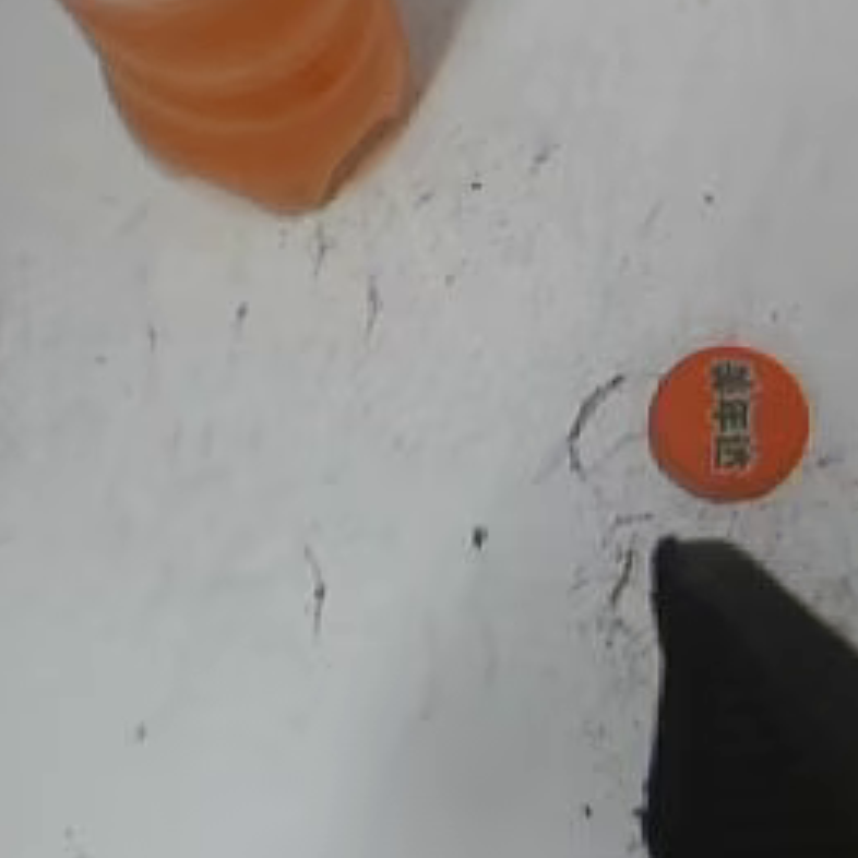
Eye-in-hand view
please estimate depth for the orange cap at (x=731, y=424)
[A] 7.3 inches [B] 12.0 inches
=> [B]
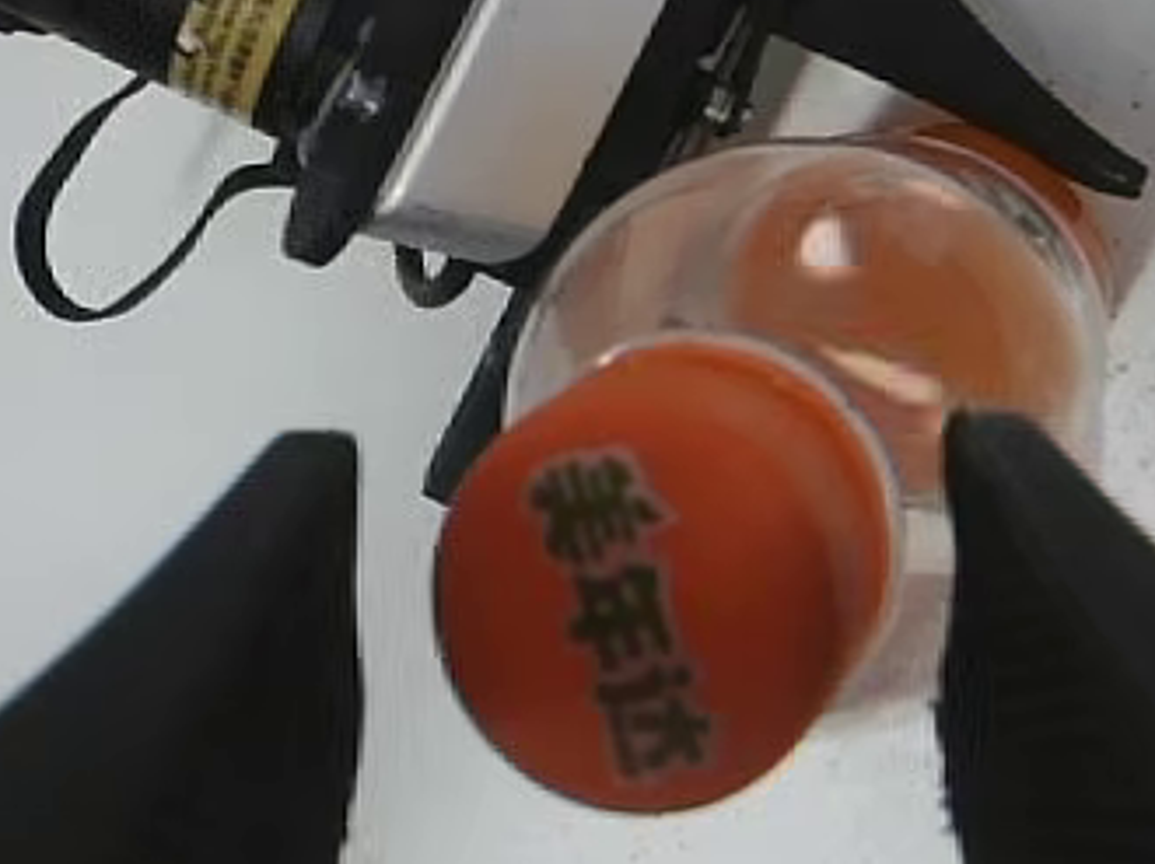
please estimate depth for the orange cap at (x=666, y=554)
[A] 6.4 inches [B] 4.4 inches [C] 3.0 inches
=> [B]
